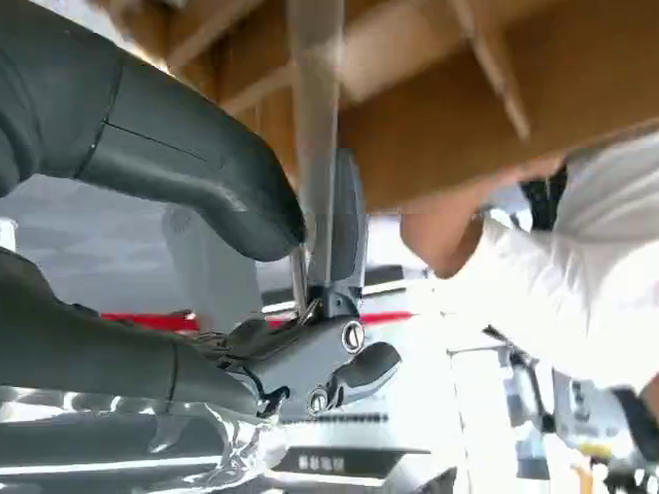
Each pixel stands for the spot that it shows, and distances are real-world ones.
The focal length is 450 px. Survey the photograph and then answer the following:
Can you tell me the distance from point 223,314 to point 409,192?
3.537 feet

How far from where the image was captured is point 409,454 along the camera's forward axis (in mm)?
5181

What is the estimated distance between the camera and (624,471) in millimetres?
1569

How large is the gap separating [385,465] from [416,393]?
93.6cm

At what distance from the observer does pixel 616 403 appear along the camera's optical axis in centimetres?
154.3

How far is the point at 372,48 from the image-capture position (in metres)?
0.210

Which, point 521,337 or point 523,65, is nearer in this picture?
point 523,65

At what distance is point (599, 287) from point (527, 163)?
0.576 metres

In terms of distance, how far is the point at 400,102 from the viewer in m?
0.233

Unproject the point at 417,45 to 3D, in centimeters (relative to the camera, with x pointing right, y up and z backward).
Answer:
(4.1, 9.4, -21.1)

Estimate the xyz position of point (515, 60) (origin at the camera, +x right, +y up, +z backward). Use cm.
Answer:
(8.4, 8.5, -20.6)

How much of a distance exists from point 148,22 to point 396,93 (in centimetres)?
12.6

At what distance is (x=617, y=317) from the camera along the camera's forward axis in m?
0.672

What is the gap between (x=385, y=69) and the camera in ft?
0.732

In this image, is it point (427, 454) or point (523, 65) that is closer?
point (523, 65)

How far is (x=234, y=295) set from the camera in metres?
1.284

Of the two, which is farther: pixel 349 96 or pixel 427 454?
pixel 427 454
